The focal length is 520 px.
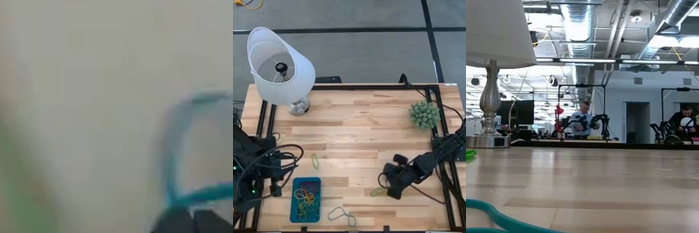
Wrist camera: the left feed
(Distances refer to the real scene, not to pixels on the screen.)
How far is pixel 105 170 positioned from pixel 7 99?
34 millimetres

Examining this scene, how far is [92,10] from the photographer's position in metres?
0.14

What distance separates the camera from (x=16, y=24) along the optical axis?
0.15m

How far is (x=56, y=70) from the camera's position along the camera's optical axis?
145 mm

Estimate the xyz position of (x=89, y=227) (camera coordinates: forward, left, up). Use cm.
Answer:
(13.8, 0.7, -3.0)

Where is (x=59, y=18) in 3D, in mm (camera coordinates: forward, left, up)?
(147, 16, 27)

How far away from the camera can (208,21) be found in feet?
0.46

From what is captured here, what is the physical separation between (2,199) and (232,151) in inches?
2.52

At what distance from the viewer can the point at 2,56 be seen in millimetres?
148

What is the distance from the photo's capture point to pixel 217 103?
0.439 feet

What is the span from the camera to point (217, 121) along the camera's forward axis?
0.13m

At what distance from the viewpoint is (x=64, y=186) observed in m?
0.14

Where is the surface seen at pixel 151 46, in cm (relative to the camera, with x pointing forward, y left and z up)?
(14.1, -1.0, 1.9)

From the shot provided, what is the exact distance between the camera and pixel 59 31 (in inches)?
5.76

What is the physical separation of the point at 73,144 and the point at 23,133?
0.01 meters
